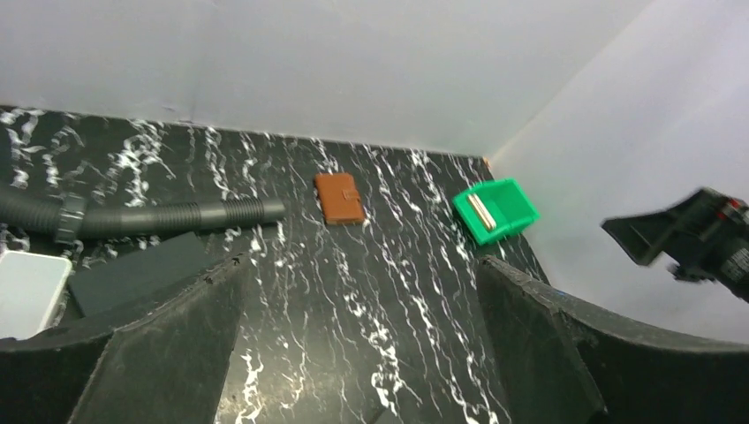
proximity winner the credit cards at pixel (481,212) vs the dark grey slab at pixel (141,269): the dark grey slab
